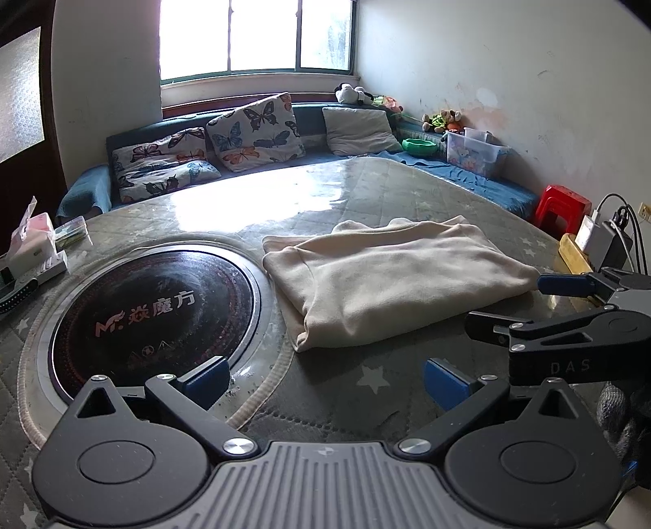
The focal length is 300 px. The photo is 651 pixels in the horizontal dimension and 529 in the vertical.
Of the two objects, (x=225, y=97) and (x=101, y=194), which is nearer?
(x=101, y=194)

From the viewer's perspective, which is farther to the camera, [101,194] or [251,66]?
[251,66]

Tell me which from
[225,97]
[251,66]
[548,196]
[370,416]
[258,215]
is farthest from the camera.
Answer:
[251,66]

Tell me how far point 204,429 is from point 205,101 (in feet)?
8.148

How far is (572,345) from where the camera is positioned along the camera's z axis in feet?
0.339

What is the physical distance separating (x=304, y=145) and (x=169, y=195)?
182.2cm

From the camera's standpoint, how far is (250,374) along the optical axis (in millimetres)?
212

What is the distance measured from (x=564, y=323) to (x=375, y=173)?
0.560m

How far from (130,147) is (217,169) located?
0.606 metres

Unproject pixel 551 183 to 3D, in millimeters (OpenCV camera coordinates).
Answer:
(1543, -712, 1566)

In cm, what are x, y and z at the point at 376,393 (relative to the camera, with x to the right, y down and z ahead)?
(3.5, 7.5, 20.2)

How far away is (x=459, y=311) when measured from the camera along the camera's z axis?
0.255m

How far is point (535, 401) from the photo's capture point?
68mm

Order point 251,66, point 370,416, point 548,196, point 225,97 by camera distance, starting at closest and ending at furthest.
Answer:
point 370,416 < point 548,196 < point 225,97 < point 251,66

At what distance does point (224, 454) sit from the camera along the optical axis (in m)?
0.057

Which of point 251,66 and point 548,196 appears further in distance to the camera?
point 251,66

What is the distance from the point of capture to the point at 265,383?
0.677 feet

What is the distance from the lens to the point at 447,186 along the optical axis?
1.906 feet

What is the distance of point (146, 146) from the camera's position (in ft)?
4.803

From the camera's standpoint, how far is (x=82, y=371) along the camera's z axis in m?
0.195

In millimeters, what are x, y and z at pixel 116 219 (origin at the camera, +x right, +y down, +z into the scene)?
(-373, -118, 431)

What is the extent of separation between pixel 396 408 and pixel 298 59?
10.936 ft

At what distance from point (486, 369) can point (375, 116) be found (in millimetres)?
2503
